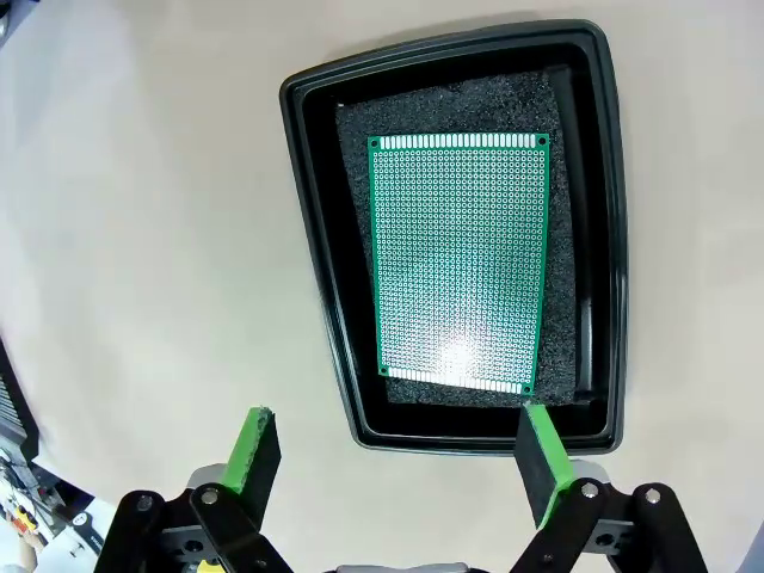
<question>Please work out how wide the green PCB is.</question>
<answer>7.8 cm</answer>
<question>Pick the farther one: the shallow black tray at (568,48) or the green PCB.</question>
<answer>the green PCB</answer>
